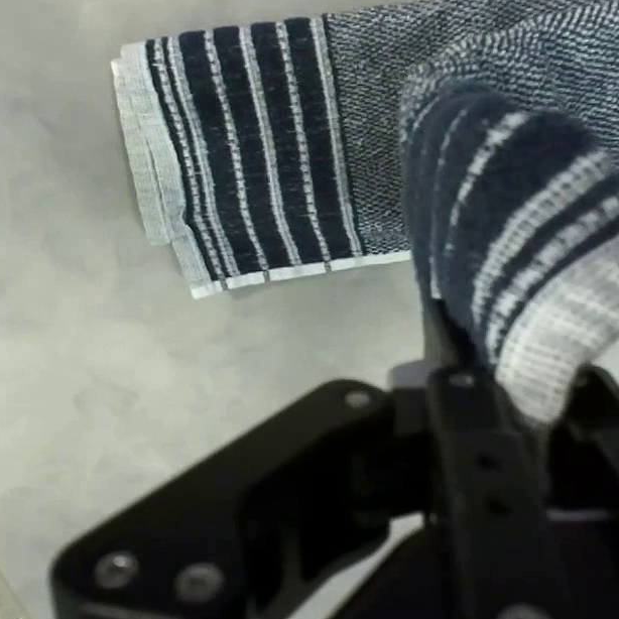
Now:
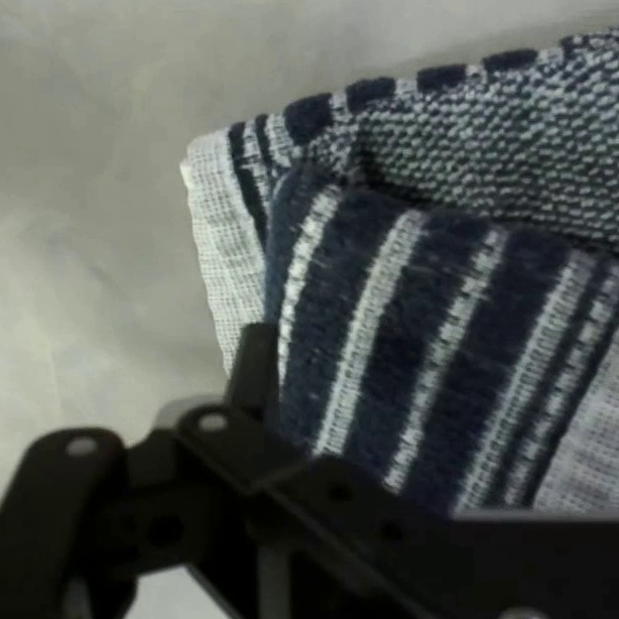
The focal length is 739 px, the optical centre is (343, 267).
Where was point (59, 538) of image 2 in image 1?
on the gripper
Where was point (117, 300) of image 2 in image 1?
[63, 140]
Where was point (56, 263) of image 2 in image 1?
[21, 114]
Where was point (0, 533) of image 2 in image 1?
on the gripper
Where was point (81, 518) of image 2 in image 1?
on the gripper
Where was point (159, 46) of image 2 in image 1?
out of view
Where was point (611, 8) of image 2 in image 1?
out of view
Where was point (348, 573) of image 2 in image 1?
on the gripper
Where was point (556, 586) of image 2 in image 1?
on the gripper
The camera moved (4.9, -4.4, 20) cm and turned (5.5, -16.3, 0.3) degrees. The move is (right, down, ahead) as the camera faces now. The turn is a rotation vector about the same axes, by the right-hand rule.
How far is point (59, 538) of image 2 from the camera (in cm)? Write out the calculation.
In image 1: it moves with the camera, so can't triangulate
Estimated depth: about 8.9 cm
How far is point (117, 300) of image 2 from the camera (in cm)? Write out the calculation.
In image 1: (63, 140)
Lens distortion: small
Corrected for the turn = (63, 140) rotated by (-5.5, 16.3, -0.3) degrees = (287, 219)
Disparity in x = 287 - 117 = 170 px
Pixels from centre = 287 - 343 = -56 px
Depth = (focal length * move right - pixels from centre * move ahead) / disparity = (739 * 4.9 - (-56) * 20) / 170 = (3621.1 - (-1120)) / 170 = 4741.1 / 170 = 27.9 cm
